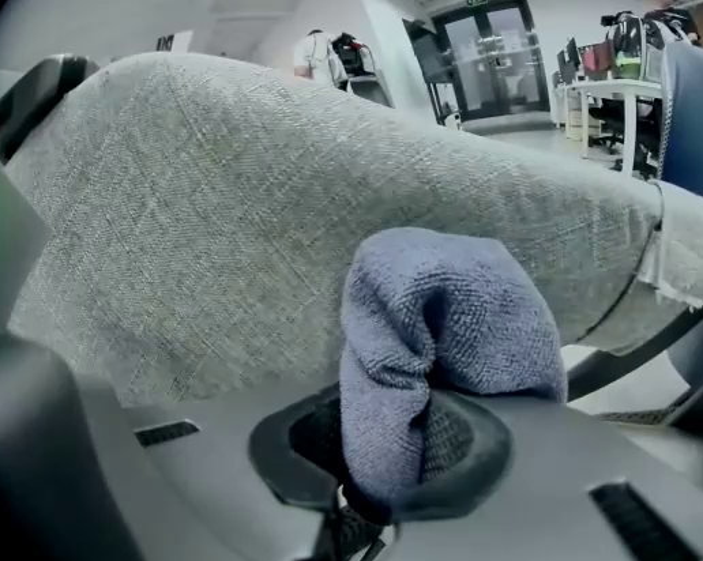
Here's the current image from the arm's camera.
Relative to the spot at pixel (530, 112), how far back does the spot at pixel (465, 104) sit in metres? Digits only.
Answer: 0.71
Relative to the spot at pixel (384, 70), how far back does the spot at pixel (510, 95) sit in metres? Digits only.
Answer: 0.73
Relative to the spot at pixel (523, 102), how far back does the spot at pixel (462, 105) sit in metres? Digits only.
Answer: 0.80
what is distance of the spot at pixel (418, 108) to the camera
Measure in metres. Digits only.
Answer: 2.11
